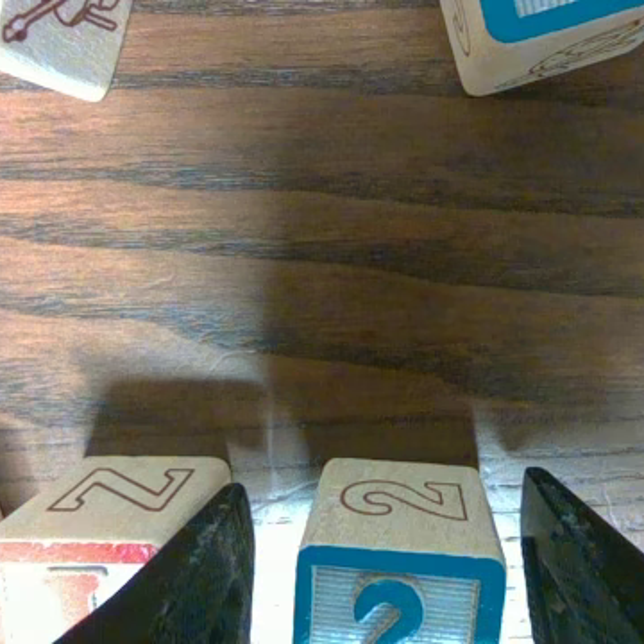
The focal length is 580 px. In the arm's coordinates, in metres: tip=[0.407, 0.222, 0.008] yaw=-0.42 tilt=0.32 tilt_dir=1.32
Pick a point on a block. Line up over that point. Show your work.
Block: pixel (399, 557)
Going straight down, the gripper lands at: (370, 532)
Gap right in the image ≈ 0.005 m
Gap up in the image ≈ 0.006 m, after correcting for the viewing angle (in raw pixels, the point is below the landing spot)
Image right, in the arm's axes = (cos(yaw), sin(yaw)) = (cos(-0.42), sin(-0.42)) = (0.913, -0.408)
Image up, in the arm's axes = (-sin(yaw), cos(yaw)) = (0.408, 0.913)
Move = gap right * image right + gap up * image up = 0.005 * (0.913, -0.408) + 0.006 * (0.408, 0.913) = (0.007, 0.003) m
Target = tip + move = (0.407, 0.222) + (0.007, 0.003) = (0.414, 0.225) m
Distance to move = sqrt(0.007^2 + 0.003^2) = 0.008 m
Lined up already (within 0.02 m)? 0.008 < 0.02, so yes
